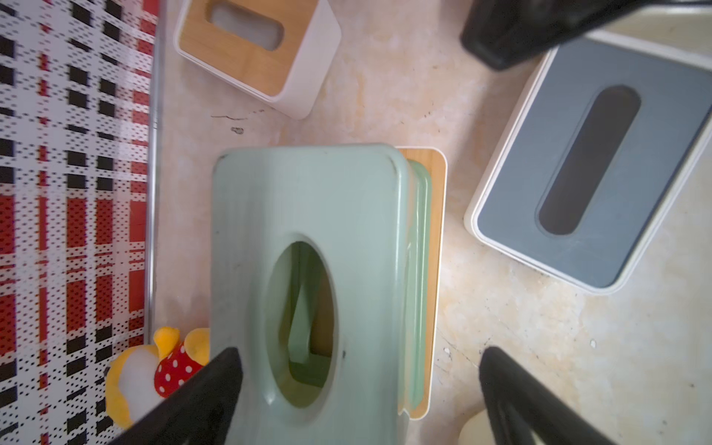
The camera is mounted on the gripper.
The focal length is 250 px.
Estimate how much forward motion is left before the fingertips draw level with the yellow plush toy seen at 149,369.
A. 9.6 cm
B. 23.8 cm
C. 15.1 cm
C.

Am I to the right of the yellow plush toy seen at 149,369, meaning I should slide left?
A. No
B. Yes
B.

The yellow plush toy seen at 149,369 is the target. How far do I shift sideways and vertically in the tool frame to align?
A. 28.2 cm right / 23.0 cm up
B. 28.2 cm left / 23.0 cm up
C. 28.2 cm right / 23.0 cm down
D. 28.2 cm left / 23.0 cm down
D.

